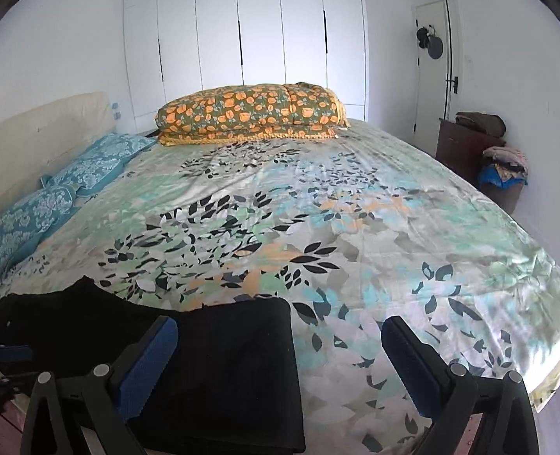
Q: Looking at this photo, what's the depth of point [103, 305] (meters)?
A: Depth: 0.279 m.
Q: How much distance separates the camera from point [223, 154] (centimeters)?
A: Roughly 96.6 cm.
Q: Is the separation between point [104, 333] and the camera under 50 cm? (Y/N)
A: Y
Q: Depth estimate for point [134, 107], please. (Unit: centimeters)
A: It's roughly 195.1 cm from the lens.
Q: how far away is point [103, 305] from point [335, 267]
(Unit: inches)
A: I get 14.6 in.
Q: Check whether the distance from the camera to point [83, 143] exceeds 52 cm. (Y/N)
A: Y
